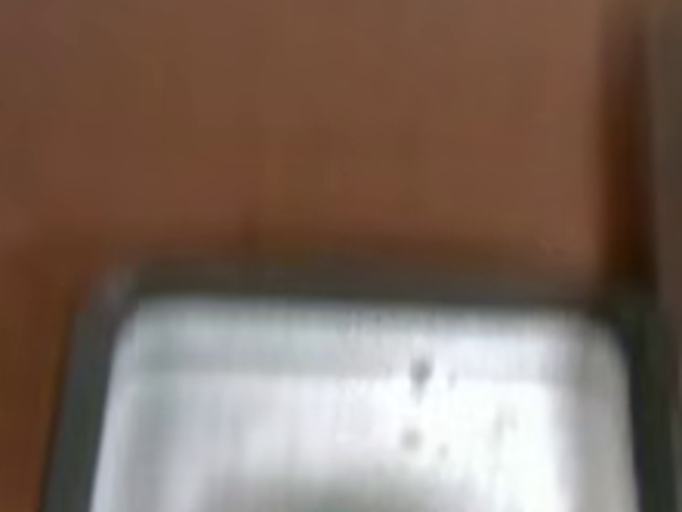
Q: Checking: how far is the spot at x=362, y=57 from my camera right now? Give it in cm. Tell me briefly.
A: Looking through the camera, the spot at x=362, y=57 is about 41.1 cm away.
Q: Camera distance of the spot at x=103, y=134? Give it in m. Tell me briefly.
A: The spot at x=103, y=134 is at a depth of 0.389 m.
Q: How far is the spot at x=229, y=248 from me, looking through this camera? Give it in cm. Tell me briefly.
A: Looking through the camera, the spot at x=229, y=248 is about 37.1 cm away.
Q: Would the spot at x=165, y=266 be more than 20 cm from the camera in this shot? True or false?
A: True.
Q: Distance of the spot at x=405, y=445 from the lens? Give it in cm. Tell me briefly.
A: The distance between the lens and the spot at x=405, y=445 is 33.2 cm.
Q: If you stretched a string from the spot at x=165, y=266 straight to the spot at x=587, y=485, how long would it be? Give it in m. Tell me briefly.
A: A string stretched from the spot at x=165, y=266 to the spot at x=587, y=485 would measure 0.162 m.
